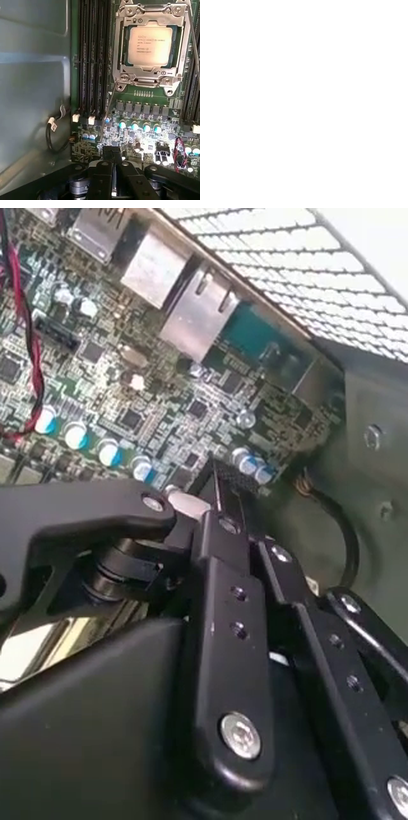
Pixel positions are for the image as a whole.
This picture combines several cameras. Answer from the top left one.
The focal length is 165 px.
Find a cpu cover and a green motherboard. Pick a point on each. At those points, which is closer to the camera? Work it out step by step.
Cpu cover: pixel (148, 76), depth ≈ 18.1 cm
Green motherboard: pixel (144, 135), depth ≈ 20.3 cm
Compare the depths: 18.1 < 20.3
Closer to the camera: cpu cover
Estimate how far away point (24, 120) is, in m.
0.139
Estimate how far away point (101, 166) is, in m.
0.115
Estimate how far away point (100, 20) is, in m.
0.181
